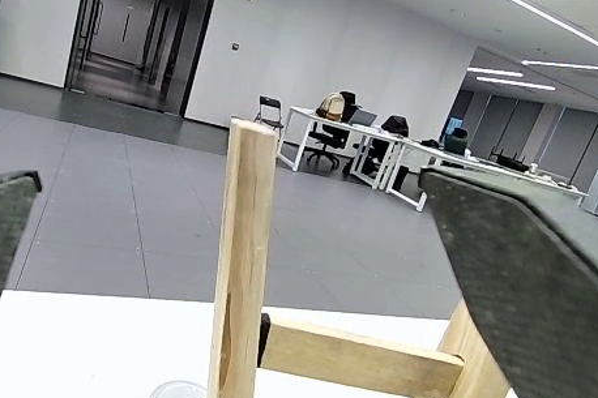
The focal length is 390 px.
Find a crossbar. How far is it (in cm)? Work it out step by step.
Location: (359, 356)
Edges: (268, 342), (454, 382)
Apparent span = √((454 - 268)² + (382 - 342)²) = 190 px
True span ≈ 10.6 cm
Distance from the camera = focal length × true span / apparent span = 390 × 10.6 / 190 = 21.8 cm
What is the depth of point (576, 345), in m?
0.062
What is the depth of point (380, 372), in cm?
21.4
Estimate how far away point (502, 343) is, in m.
0.076
